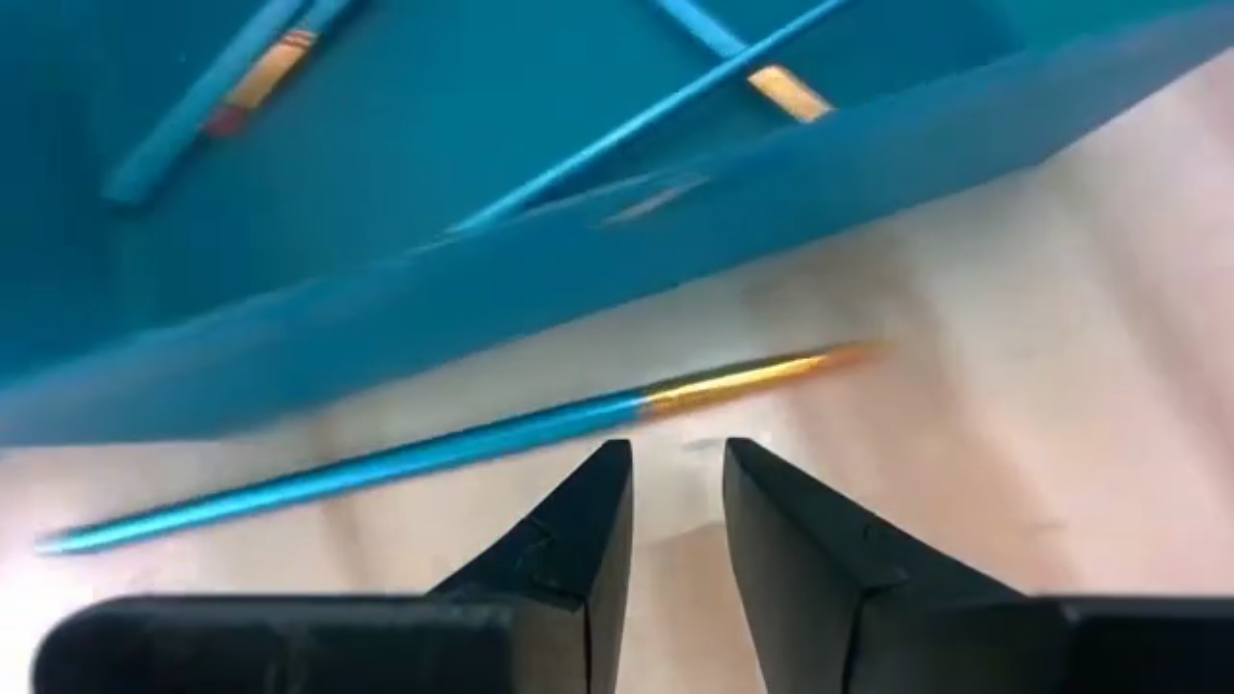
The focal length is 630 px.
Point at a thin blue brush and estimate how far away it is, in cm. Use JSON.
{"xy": [444, 442], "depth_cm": 14.3}
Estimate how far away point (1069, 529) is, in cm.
13.4
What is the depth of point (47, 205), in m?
0.15
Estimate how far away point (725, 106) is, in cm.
16.1
